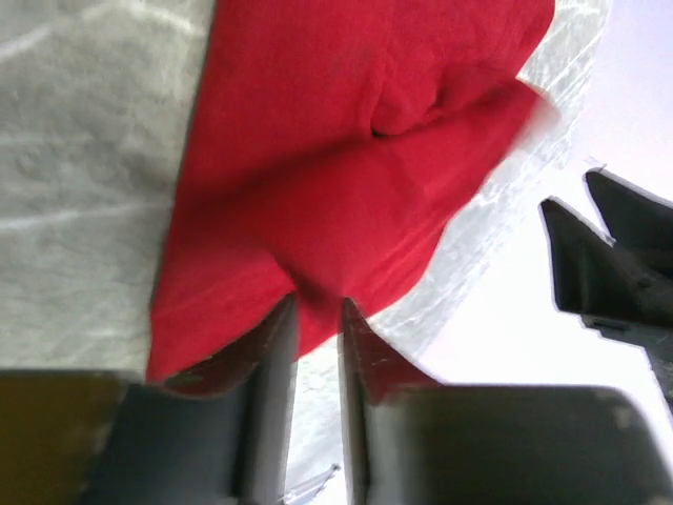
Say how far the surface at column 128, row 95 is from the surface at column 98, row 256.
65 mm

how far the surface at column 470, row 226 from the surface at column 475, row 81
266 mm

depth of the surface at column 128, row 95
137 mm

